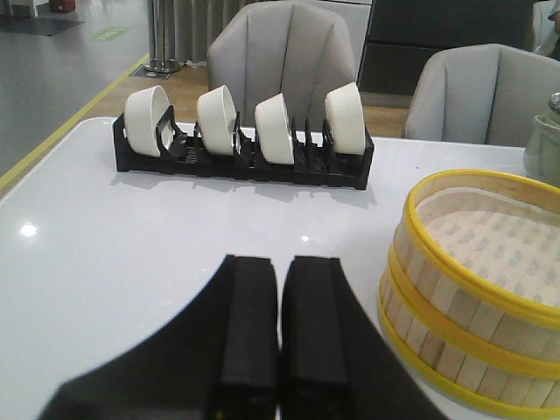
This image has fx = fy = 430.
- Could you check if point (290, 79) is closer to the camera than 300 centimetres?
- yep
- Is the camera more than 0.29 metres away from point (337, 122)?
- yep
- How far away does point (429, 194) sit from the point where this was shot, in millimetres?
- about 473 millimetres
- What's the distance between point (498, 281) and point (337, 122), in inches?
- about 14.2 inches
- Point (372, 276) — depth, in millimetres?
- about 523 millimetres
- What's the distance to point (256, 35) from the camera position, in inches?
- about 56.9 inches
